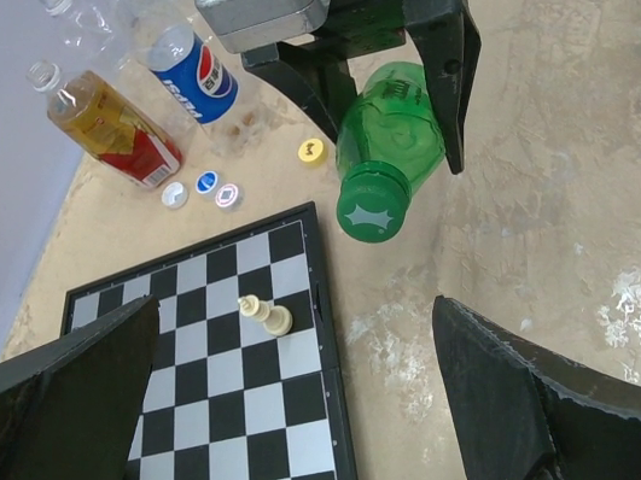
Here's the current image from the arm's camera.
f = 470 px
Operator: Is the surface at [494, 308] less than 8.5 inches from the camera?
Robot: No.
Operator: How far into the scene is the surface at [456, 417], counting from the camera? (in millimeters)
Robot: 127 millimeters.
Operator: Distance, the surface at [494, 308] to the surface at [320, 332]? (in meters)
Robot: 0.138 meters.
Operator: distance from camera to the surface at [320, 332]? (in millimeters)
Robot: 388 millimeters.
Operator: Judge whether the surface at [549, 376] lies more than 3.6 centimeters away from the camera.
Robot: Yes.
